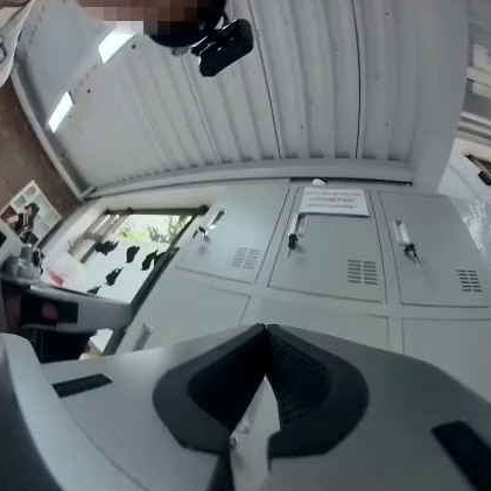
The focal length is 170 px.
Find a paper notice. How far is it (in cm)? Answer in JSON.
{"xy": [331, 202], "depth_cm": 55.9}
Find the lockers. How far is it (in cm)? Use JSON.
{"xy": [343, 251], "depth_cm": 42.0}
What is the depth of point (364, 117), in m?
1.17
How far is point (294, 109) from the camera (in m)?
1.28
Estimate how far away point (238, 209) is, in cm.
62.5
